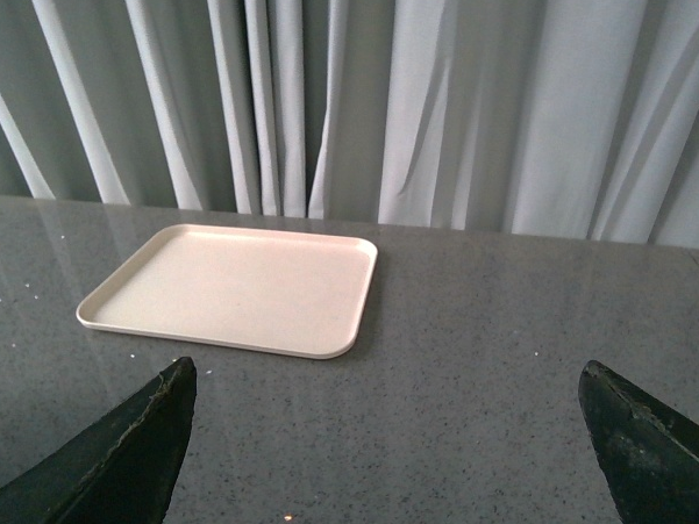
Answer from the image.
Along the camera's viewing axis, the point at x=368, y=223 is 688 mm out.
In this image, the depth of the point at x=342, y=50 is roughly 556 mm.
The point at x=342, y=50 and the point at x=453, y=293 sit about 318 mm from each other.
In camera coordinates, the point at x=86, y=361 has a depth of 444 mm.
